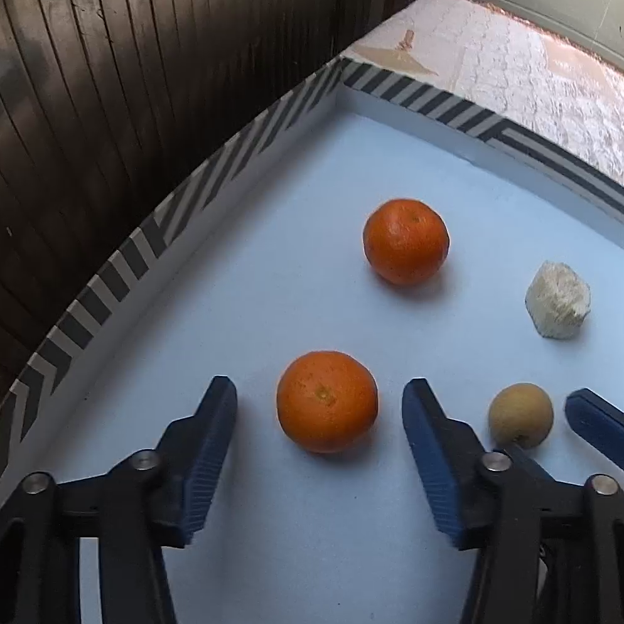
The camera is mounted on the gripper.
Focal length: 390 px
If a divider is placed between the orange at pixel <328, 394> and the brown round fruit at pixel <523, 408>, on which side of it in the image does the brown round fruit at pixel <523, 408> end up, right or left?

right

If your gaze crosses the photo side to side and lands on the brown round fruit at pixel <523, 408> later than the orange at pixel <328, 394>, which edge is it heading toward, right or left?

right

